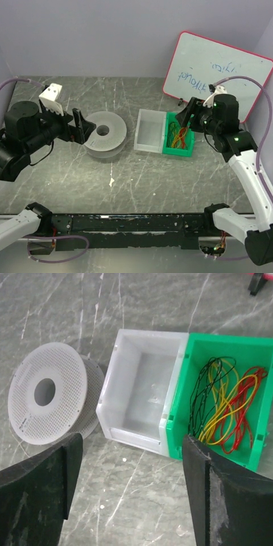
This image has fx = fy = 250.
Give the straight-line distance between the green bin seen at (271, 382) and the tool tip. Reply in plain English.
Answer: That's about 22.3 cm.
